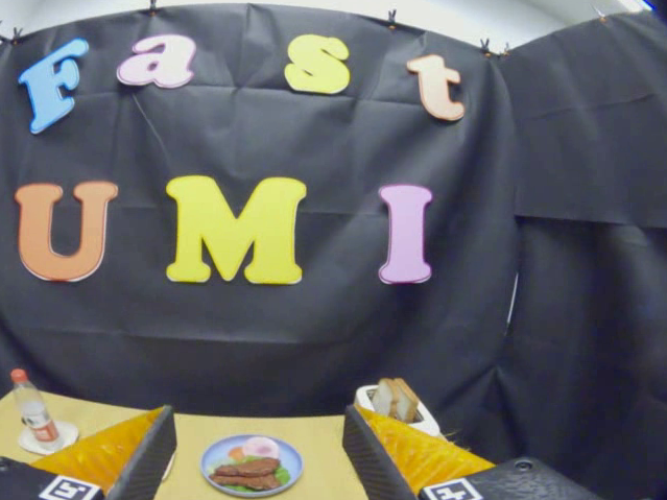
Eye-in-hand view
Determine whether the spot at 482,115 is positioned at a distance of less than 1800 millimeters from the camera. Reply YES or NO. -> YES
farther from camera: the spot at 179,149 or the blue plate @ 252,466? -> The spot at 179,149
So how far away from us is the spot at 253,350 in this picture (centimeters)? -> 82.1 centimeters
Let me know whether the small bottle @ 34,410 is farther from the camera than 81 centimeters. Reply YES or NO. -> NO
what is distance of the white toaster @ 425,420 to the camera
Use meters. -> 0.518 meters
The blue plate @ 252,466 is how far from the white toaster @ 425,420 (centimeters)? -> 33.4 centimeters
